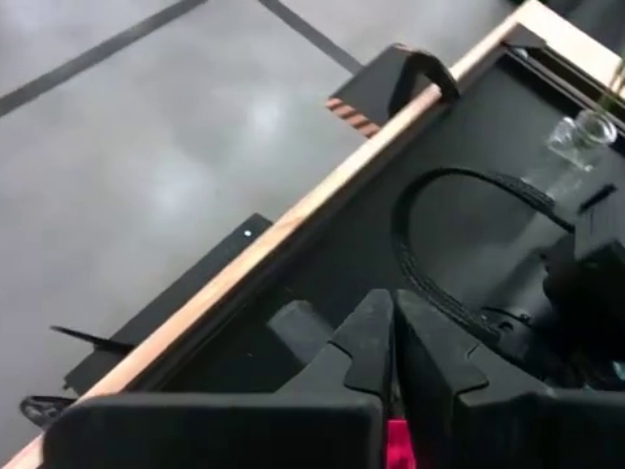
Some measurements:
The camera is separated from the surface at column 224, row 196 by 148.0 centimeters.
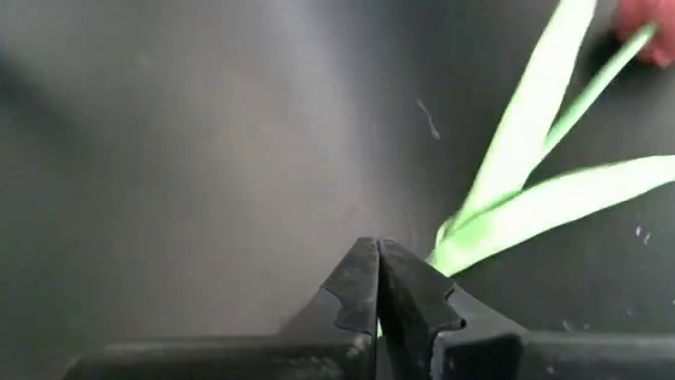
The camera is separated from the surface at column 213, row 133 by 16.6 centimeters.
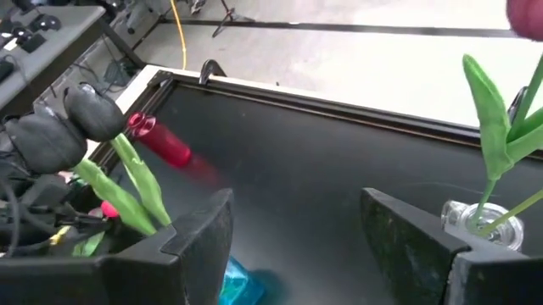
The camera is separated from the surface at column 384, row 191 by 40.8 centimeters.
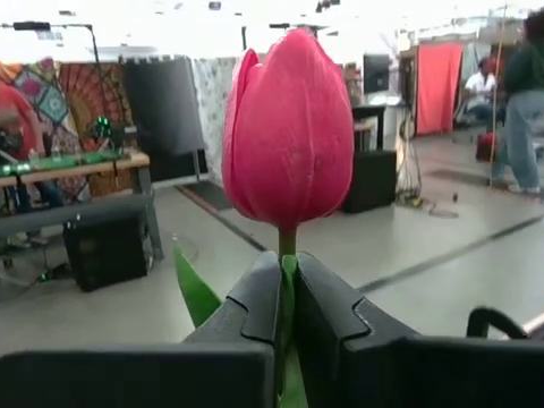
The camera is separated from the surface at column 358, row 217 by 365.8 centimeters.
